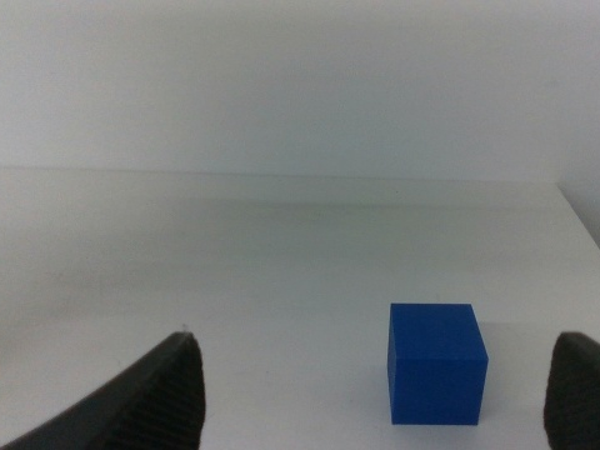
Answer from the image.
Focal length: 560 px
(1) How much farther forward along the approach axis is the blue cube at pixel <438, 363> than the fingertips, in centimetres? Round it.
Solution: About 16 cm
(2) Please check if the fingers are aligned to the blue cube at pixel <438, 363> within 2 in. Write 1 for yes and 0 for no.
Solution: 0
